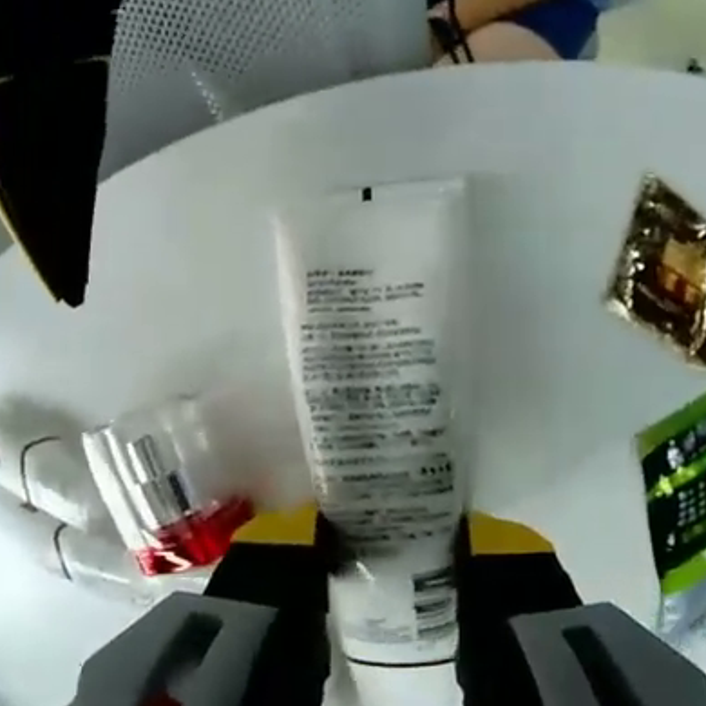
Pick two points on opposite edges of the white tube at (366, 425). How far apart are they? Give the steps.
Real size: about 4.1 cm
Edges: (301, 428), (451, 422)
Size in pixels = sqrt((451 - 301)^2 + (428 - 422)^2) = 150 px
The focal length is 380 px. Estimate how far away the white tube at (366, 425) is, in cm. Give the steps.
Depth = focal length * real size / size in pixels = 380 * 4.1 / 150 = 10.4 cm
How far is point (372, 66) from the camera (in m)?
0.14
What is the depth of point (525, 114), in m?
0.12
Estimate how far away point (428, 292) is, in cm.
10.6
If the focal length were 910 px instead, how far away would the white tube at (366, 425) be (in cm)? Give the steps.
Depth = focal length * real size / size in pixels = 910 * 4.1 / 150 = 24.9 cm
